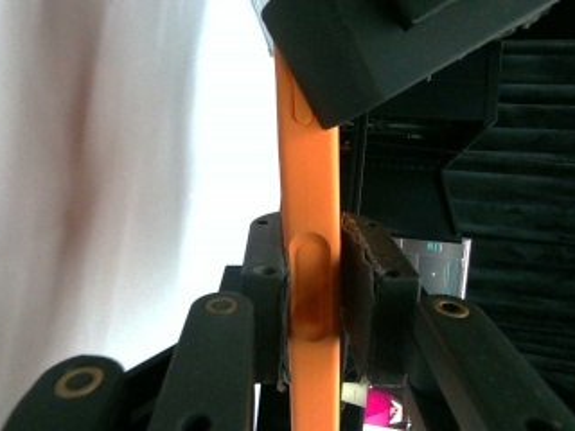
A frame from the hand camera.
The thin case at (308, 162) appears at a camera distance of 0.079 meters.
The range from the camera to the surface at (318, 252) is 0.083 meters.
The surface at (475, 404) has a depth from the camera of 0.048 meters.
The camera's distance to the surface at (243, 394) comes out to 0.048 meters.
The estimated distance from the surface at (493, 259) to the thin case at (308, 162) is 1.779 meters.
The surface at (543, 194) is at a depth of 1.610 meters.
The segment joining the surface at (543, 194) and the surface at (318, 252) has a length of 1.845 meters.
